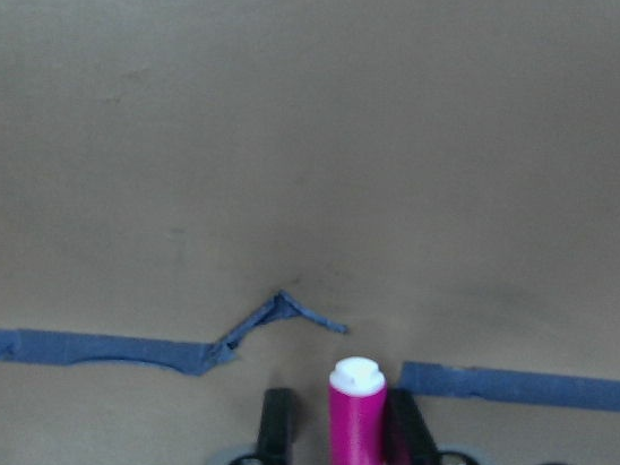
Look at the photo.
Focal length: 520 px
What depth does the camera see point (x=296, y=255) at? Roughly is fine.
about 147 mm
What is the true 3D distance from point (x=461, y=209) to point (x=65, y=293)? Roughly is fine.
about 113 mm
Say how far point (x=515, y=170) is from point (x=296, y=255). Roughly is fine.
about 66 mm
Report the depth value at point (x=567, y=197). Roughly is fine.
about 150 mm
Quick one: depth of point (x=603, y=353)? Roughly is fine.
about 158 mm
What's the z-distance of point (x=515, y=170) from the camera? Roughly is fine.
about 148 mm
